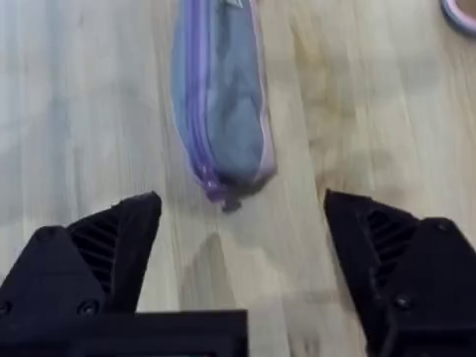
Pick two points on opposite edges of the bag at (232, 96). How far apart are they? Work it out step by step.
Actual size ≈ 7.1 cm
Edge pixels: (173, 103), (265, 93)
Apparent size = √((265 − 173)² + (103 − 93)²) = 93 px
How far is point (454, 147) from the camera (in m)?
0.317
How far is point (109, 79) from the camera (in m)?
0.365
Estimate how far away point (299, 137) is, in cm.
33.4
